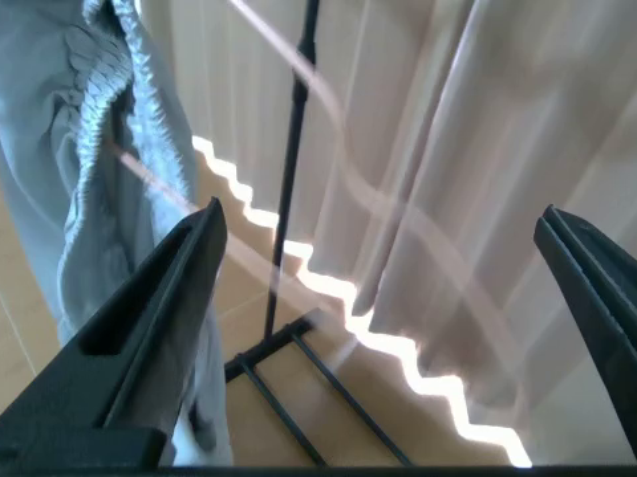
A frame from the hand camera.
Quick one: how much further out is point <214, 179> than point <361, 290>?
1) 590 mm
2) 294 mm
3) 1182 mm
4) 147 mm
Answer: 2)
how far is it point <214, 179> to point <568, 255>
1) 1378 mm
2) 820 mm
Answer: 1)
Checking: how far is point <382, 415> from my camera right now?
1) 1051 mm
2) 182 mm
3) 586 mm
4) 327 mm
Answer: 1)
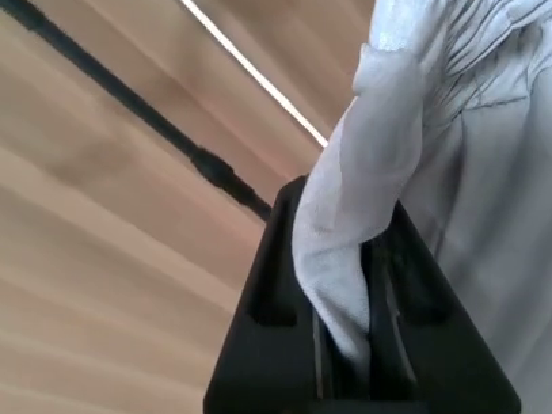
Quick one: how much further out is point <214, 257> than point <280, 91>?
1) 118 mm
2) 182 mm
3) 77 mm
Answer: 2)
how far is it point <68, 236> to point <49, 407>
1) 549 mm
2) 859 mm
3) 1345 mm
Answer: 1)
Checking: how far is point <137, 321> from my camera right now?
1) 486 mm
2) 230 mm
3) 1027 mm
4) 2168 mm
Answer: 3)
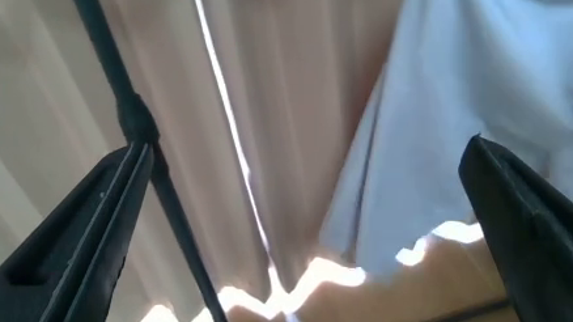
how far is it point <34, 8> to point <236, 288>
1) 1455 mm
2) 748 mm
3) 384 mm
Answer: 2)
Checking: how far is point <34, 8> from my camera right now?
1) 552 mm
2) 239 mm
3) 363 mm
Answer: 1)
